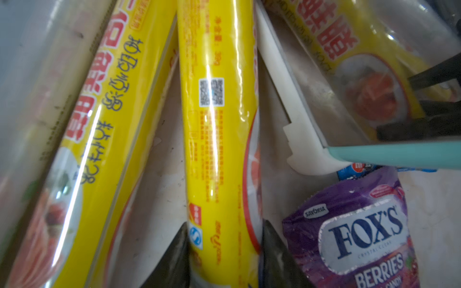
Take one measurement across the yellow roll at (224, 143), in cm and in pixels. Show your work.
Real size ≈ 3.5 cm
Edges: (184, 145), (258, 142)
Size in the image = √((258 − 184)² + (145 − 142)²) = 74 px
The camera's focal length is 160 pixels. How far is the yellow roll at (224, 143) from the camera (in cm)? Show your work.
Depth = focal length × real size ÷ size in the image = 160 × 3.5 ÷ 74 = 7.6 cm
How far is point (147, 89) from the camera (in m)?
0.08
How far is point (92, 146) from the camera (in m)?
0.07
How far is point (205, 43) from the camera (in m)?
0.07
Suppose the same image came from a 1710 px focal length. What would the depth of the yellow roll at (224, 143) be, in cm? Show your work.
Depth = focal length × real size ÷ size in the image = 1710 × 3.5 ÷ 74 = 80.9 cm
